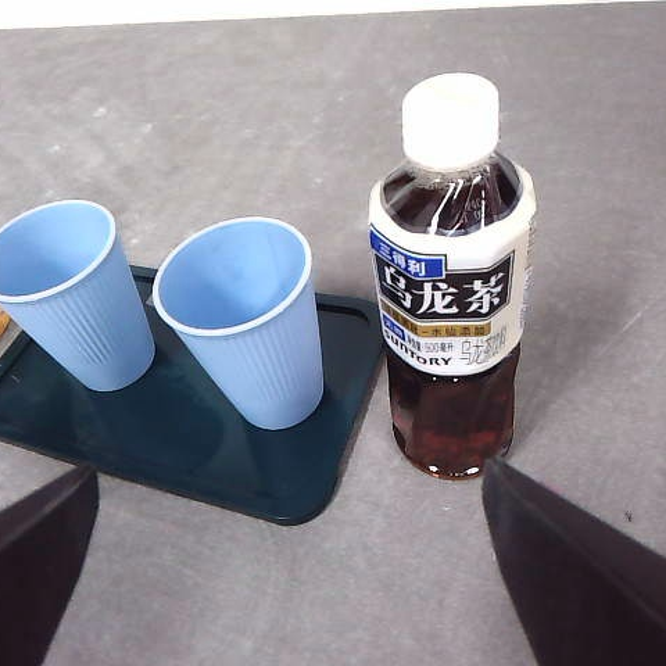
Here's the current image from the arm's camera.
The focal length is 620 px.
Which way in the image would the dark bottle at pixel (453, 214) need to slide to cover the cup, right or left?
left
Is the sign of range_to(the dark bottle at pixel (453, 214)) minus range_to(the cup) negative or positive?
negative
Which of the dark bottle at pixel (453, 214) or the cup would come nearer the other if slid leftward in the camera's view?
the dark bottle
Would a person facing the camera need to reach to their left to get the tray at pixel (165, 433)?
no
